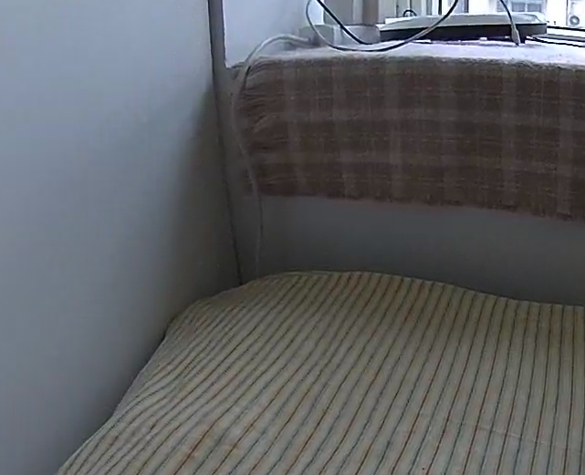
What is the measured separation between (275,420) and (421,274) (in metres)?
0.244

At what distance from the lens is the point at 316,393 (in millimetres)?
351

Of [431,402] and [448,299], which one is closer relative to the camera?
[431,402]

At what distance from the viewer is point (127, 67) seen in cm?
42.4

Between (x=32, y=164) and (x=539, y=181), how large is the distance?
39.1 cm

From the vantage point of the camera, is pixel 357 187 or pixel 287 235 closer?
pixel 357 187

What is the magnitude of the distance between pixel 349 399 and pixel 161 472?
0.126m

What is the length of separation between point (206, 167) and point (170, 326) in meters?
0.156

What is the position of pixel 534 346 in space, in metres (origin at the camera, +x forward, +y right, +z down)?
(0.370, 0.172, 0.076)

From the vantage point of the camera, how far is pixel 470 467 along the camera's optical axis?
0.275m

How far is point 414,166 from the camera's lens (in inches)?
19.11

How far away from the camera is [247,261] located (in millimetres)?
601

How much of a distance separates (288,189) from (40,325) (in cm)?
27.5

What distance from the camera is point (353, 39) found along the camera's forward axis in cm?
64.8

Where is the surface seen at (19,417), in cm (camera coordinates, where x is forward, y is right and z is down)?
(33.3, -18.9, 10.9)

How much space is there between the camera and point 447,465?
278mm

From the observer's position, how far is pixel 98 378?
41.0 centimetres

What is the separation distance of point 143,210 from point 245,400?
0.194 meters

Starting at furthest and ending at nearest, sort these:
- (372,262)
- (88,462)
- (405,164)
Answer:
(372,262)
(405,164)
(88,462)

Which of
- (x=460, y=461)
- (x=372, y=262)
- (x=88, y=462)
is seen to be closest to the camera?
(x=460, y=461)

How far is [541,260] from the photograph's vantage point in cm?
46.4

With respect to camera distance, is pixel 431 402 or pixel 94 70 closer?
pixel 431 402

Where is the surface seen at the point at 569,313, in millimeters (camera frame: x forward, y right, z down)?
(413, 223, 57)
